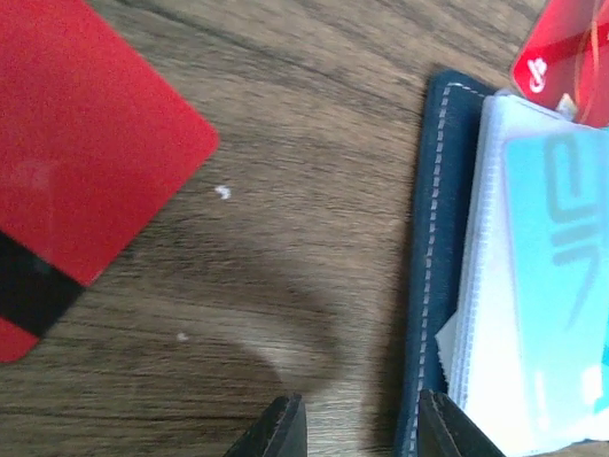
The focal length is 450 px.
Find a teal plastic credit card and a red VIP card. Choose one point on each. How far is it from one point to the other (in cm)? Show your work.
Teal plastic credit card: at (574, 180), depth ≈ 12.4 cm
Red VIP card: at (583, 60), depth ≈ 15.0 cm
Gap in the image plane ≈ 4.7 cm
Depth gap = 15.0 − 12.4 = 2.6 cm
Total distance = √(gap in the image plane² + depth gap²) = √(4.7² + 2.6²) = 5.4 cm
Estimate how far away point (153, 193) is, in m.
0.083
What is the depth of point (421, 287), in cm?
11.4
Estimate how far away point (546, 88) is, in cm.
14.0
